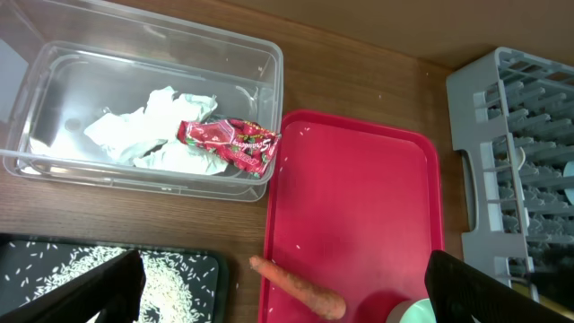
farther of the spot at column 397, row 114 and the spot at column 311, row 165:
spot at column 397, row 114
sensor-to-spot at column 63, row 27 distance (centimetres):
35.8
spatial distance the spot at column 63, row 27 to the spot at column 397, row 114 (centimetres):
51.6
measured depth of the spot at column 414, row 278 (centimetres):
46.0
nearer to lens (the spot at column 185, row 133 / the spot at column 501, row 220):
spot at column 185, row 133
